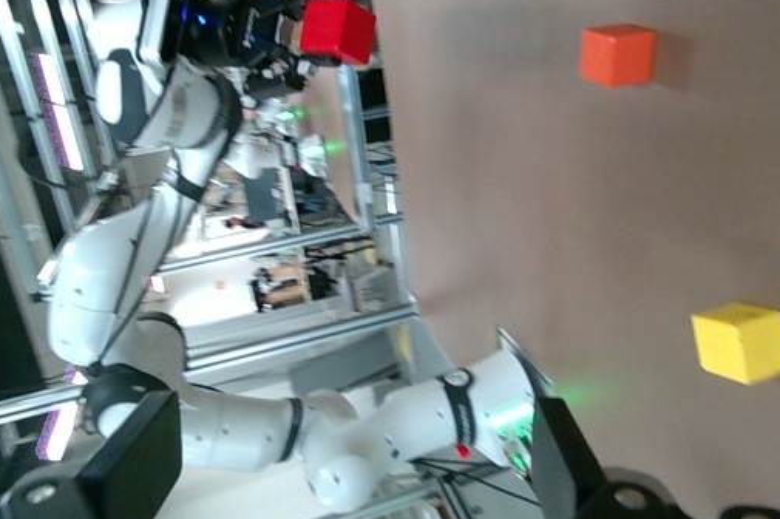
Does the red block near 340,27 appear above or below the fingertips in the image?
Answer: Above.
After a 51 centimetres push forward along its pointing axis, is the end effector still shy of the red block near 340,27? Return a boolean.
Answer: False
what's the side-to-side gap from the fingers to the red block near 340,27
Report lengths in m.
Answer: Left by 0.040 metres.
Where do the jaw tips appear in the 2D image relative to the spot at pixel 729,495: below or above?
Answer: Above.
